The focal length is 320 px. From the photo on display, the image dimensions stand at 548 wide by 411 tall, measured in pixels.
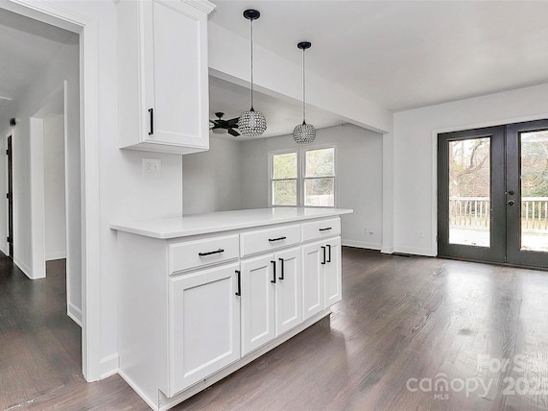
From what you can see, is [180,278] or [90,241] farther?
[90,241]

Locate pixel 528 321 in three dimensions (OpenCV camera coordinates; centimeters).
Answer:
(210, 96, 265)

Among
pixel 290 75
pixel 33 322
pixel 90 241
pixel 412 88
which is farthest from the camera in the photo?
pixel 412 88

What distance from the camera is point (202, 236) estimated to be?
1.61 meters

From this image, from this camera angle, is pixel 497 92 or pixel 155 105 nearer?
pixel 155 105

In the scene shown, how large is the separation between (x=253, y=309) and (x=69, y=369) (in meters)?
1.20

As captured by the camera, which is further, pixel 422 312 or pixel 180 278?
pixel 422 312

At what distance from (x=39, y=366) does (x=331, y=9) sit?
125 inches

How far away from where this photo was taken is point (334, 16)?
2517mm

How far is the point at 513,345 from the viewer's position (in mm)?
2243

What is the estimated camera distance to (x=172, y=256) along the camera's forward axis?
4.85ft

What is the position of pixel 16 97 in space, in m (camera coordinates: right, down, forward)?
(-3.40, -1.42, 4.11)

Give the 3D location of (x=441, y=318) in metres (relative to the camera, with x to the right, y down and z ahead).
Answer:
(1.43, 0.96, 2.72)

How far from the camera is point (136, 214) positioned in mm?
1987

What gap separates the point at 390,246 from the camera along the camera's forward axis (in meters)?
5.62

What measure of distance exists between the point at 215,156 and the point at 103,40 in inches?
234

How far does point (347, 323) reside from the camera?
263 cm

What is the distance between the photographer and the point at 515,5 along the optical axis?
242 centimetres

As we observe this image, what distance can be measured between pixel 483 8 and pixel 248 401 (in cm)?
317

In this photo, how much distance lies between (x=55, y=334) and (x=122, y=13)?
2314mm

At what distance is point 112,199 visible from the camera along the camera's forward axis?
189cm

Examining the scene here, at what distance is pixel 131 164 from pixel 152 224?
0.47 m

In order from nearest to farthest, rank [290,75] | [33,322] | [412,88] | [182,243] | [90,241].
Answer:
[182,243] → [90,241] → [33,322] → [290,75] → [412,88]
